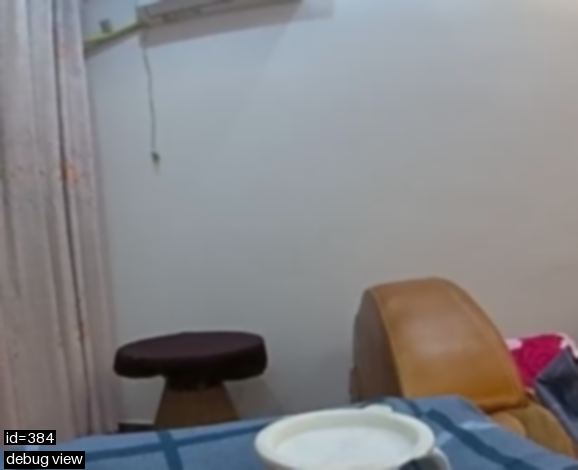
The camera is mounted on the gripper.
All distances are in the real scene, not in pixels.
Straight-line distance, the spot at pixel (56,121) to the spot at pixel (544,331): 242 centimetres.
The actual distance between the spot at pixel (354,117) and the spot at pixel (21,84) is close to 147 centimetres.
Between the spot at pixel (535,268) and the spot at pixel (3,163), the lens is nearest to the spot at pixel (3,163).
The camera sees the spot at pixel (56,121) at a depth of 222 centimetres.
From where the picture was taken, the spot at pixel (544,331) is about 232 centimetres away.
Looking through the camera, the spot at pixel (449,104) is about 239 centimetres away.
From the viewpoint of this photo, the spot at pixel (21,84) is 196 centimetres away.
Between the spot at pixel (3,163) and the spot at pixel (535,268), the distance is 233 centimetres.
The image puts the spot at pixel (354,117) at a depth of 246 centimetres.
